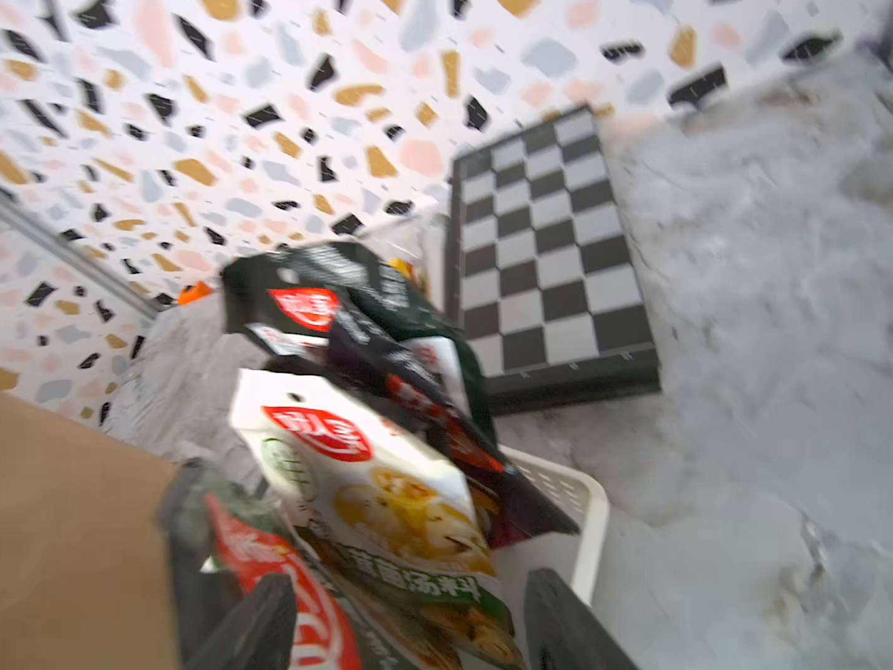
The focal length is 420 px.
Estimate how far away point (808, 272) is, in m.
0.330
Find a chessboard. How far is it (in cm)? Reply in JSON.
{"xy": [541, 283], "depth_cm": 39.9}
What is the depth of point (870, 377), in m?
0.280
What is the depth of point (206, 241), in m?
0.760
